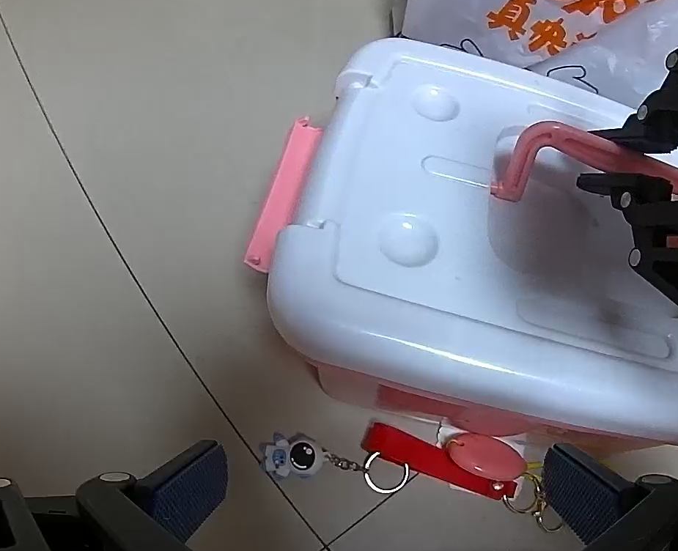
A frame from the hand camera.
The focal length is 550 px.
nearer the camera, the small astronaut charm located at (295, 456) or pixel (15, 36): the small astronaut charm located at (295, 456)
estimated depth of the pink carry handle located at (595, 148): 218 millimetres
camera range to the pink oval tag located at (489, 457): 334 millimetres
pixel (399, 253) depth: 222 millimetres
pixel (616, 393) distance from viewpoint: 203 millimetres
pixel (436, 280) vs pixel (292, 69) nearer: pixel (436, 280)
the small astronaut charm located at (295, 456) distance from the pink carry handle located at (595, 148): 247 millimetres
